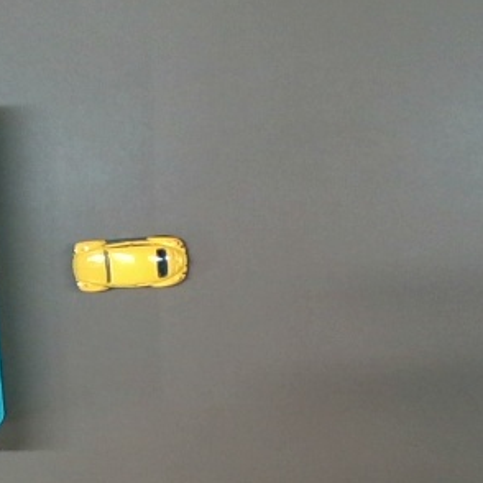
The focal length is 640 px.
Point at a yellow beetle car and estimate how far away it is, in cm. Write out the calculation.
Location: (155, 262)
Opposite edges: (73, 267), (187, 261)
Span in the image = sqrt((187 - 73)**2 + (267 - 261)**2) = 114 px
Actual span ~ 10.6 cm
Distance from the camera = focal length * actual span / span in the image = 640 * 10.6 / 114 = 59.5 cm
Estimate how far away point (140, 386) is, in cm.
63.2
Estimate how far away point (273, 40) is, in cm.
56.4
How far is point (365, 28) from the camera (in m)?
0.560
